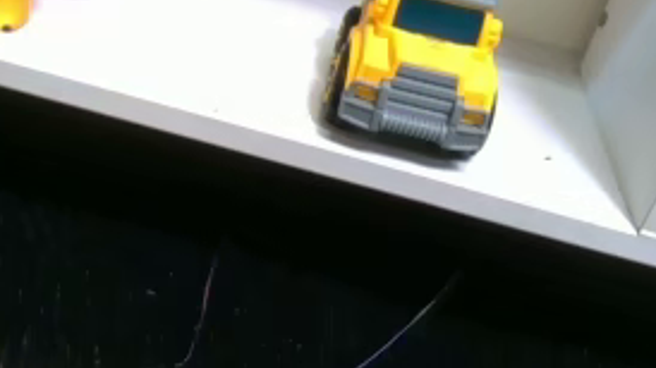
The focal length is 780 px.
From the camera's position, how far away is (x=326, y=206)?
443 millimetres

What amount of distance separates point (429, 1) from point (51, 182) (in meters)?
0.224

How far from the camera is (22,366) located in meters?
0.291

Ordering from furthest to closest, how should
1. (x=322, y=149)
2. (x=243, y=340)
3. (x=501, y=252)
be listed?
(x=501, y=252) > (x=243, y=340) > (x=322, y=149)

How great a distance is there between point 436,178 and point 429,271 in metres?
0.122

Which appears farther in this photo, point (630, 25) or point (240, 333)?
point (630, 25)

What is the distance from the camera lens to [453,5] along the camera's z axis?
0.278 m

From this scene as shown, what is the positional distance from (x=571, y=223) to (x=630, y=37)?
126 millimetres

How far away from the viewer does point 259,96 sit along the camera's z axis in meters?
0.324

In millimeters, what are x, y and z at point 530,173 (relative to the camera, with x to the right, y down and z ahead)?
(83, -4, 324)

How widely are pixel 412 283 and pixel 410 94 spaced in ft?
0.461

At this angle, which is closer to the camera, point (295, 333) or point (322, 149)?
point (322, 149)

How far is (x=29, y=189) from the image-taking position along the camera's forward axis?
0.389 meters

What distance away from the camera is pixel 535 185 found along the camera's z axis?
1.033 ft

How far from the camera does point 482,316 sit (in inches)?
15.37

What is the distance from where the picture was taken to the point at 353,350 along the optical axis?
0.346 metres

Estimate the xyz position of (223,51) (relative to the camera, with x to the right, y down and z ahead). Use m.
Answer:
(-0.047, -0.059, 0.354)

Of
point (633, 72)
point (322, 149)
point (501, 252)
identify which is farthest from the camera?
point (501, 252)

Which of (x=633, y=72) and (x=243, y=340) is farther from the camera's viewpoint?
(x=633, y=72)

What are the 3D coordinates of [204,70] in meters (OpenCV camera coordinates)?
(-0.053, -0.048, 0.333)

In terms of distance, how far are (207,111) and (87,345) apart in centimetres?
10.7

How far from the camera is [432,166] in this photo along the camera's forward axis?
12.17 inches

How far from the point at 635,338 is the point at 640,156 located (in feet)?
0.410
